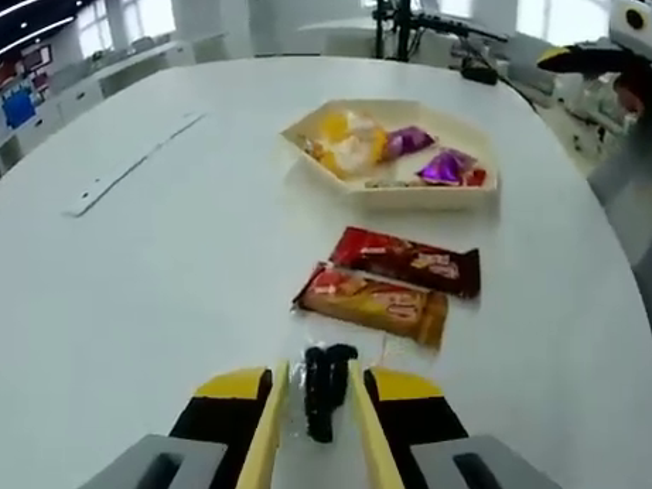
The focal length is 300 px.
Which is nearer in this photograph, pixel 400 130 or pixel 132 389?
pixel 132 389

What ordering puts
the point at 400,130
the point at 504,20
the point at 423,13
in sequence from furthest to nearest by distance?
the point at 504,20, the point at 423,13, the point at 400,130

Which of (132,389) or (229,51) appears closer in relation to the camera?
(132,389)

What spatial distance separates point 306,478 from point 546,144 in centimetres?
49.3

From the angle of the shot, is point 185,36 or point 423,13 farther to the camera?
point 185,36

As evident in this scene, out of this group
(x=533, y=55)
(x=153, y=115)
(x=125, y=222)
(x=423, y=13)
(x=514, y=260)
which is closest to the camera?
(x=514, y=260)

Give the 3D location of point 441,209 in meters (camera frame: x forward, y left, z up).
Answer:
(0.229, -0.094, 0.028)

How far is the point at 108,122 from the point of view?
0.49 metres

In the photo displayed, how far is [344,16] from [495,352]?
15.681 ft

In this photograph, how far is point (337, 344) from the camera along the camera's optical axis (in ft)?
0.50

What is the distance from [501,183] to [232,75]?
0.64 meters

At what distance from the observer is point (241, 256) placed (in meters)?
0.21

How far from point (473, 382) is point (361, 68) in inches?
26.31

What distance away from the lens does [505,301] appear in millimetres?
171

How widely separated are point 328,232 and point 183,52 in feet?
10.28

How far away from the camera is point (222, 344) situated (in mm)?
158

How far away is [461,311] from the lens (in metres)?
0.17

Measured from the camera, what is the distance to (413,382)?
0.09m

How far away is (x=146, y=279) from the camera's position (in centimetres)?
19.2

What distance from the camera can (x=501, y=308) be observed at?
0.549 feet

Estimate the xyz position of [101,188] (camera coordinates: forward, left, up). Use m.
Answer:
(0.286, 0.275, 0.069)

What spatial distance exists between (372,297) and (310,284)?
0.04m

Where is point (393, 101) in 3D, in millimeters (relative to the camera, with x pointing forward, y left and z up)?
(335, -86, 177)
